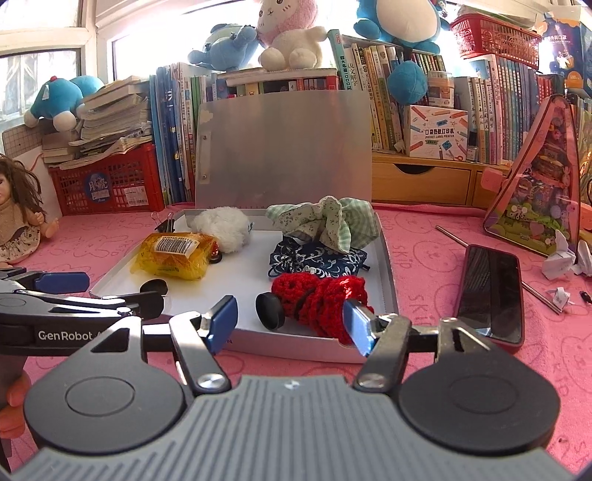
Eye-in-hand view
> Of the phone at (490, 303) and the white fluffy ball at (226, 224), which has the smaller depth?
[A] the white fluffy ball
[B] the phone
[B] the phone
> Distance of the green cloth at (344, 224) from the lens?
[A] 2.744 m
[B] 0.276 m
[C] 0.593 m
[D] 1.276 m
[B] 0.276 m
